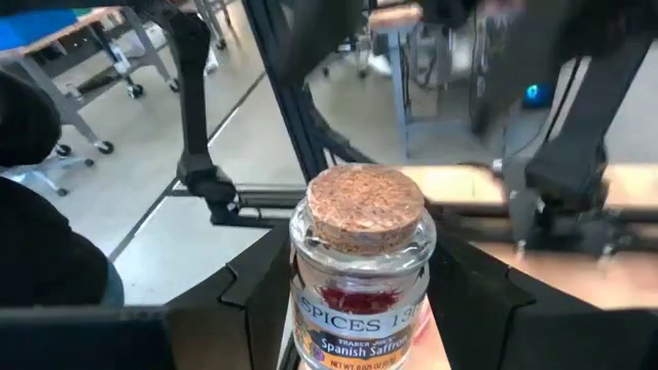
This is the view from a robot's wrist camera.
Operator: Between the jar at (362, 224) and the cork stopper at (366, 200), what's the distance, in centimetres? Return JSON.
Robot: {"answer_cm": 0.9}
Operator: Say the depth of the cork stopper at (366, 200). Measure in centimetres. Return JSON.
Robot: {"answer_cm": 8.2}
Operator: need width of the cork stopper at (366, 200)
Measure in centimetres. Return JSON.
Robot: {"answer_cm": 2.7}
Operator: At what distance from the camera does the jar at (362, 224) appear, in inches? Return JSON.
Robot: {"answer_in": 3.0}
